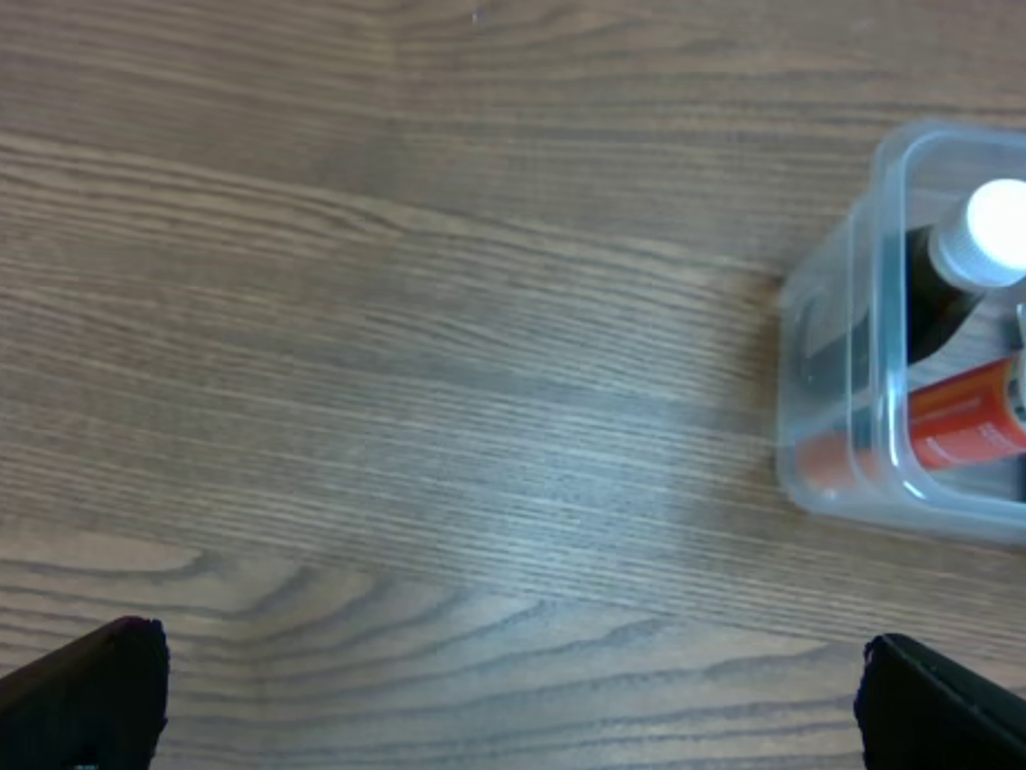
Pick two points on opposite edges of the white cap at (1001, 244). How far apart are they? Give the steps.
True size ≈ 2.8 cm
Edge pixels: (969, 197), (1023, 277)
Apparent size = √((1023 - 969)² + (277 - 197)²) = 97 px
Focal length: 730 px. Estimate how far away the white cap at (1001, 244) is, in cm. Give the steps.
Depth = focal length × true size / apparent size = 730 × 2.8 / 97 = 21.1 cm
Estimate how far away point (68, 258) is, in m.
0.301
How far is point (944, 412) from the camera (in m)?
0.213
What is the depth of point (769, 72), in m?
0.358
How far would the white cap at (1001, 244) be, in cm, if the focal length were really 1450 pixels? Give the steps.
Depth = focal length × true size / apparent size = 1450 × 2.8 / 97 = 41.9 cm
